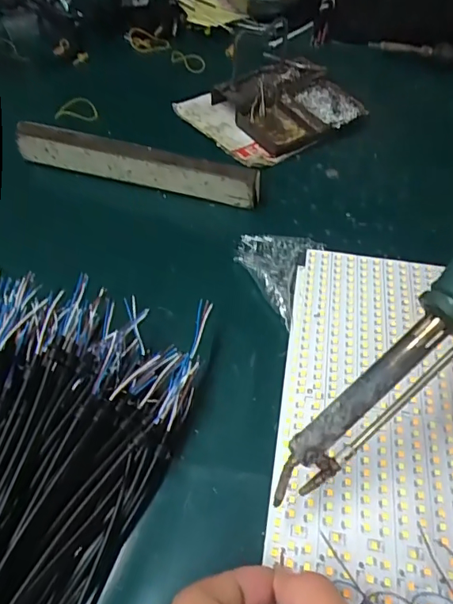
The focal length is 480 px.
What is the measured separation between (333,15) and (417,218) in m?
0.33

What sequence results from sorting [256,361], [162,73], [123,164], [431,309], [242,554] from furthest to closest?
[162,73], [123,164], [256,361], [242,554], [431,309]

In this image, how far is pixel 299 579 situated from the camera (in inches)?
7.71

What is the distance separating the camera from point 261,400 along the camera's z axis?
0.923 feet

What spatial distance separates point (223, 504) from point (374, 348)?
0.13m

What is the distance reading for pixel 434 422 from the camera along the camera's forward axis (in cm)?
26.6

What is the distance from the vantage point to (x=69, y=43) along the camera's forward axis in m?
0.52

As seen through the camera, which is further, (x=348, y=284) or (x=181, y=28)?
(x=181, y=28)

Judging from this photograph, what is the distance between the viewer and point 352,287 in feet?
1.07

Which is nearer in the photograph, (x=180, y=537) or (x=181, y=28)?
(x=180, y=537)

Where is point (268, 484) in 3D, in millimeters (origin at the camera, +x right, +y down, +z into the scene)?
(22, 96, 252)

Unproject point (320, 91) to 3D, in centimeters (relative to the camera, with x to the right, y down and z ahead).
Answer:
(9.2, -20.7, 47.3)

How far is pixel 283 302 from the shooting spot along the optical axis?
31.5 centimetres

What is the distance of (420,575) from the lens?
219 millimetres

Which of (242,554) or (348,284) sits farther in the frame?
(348,284)

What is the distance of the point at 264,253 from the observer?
35.4 centimetres

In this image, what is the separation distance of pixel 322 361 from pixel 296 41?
1.392ft

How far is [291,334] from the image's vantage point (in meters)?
0.31

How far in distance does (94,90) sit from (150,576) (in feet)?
1.43

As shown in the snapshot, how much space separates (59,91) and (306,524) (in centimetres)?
44.5

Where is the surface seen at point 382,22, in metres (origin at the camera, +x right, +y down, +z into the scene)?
(0.178, -0.317, 0.547)

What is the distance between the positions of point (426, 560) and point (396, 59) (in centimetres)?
49.0

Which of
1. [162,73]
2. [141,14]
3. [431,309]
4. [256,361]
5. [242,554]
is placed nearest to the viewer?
[431,309]
